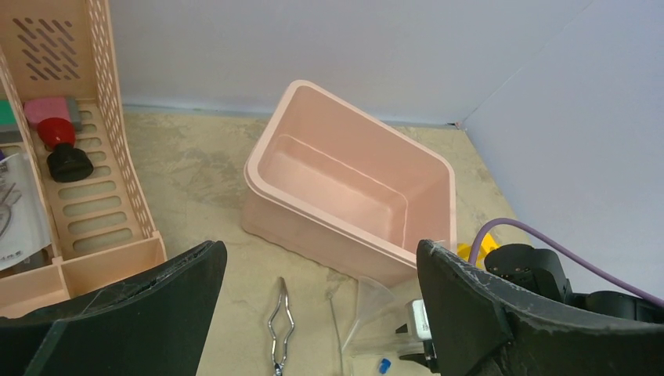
Operator: Which direction and how far sideways to align the fingertips with the translucent funnel in millimeters? Roughly is fine. Count right as positive.
Robot: 67
Operator: How far away along the pointing direction is the translucent funnel from the gripper fingertips in millimeters? Roughly is fine.
Robot: 154
